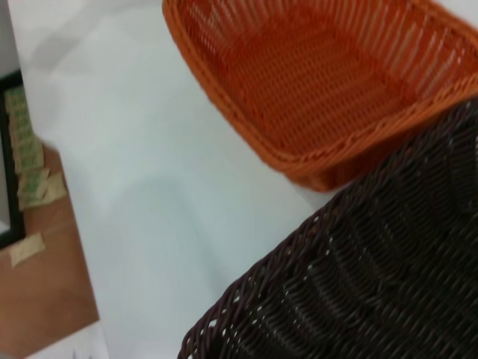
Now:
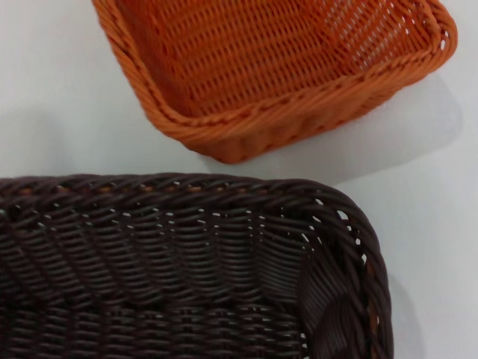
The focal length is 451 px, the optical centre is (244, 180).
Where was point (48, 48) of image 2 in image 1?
[160, 129]
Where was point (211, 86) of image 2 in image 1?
[297, 134]
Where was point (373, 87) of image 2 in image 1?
[441, 107]
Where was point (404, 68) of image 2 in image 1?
[465, 88]
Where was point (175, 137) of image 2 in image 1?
[287, 172]
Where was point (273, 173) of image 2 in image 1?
hidden
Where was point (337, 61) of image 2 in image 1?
[402, 94]
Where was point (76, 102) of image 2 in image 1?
[190, 166]
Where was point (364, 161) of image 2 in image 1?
hidden
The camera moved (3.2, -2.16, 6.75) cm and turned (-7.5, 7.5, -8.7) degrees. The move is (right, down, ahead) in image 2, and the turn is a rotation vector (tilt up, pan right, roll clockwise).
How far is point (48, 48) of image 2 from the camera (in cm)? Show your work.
Same point in image 1: (160, 129)
Lens distortion: small
Corrected for the turn = (160, 129) rotated by (7.5, -7.5, 8.7) degrees = (108, 48)
Disparity in x = 108 - 48 = 60 px
Pixels from centre = 108 - 244 = -136 px
Depth = (focal length * move right - pixels from centre * move ahead) / disparity = (451 * 3.2 - (-136) * 6.75) / 60 = (1443.2 - (-918)) / 60 = 2361.2 / 60 = 39.4 cm
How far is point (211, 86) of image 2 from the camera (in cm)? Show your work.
Same point in image 1: (297, 134)
Lens distortion: small
Corrected for the turn = (297, 134) rotated by (7.5, -7.5, 8.7) degrees = (249, 78)
Disparity in x = 249 - 211 = 38 px
Pixels from centre = 249 - 244 = 5 px
Depth = (focal length * move right - pixels from centre * move ahead) / disparity = (451 * 3.2 - 5 * 6.75) / 38 = (1443.2 - 33.75) / 38 = 1409.45 / 38 = 37.1 cm
